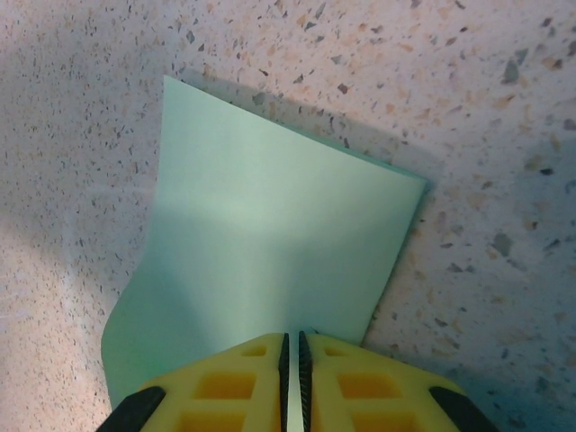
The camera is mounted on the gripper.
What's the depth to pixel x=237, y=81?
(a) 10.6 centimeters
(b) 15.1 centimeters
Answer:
(a)
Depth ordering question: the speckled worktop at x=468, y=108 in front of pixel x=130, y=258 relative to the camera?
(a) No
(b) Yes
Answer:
(b)
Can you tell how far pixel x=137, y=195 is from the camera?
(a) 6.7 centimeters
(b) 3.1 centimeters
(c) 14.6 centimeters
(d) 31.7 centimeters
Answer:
(c)
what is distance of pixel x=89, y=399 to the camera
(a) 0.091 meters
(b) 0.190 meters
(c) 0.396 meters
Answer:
(b)
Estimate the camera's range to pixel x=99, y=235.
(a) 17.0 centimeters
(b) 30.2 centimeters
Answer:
(a)
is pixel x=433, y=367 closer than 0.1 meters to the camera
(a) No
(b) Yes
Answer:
(b)
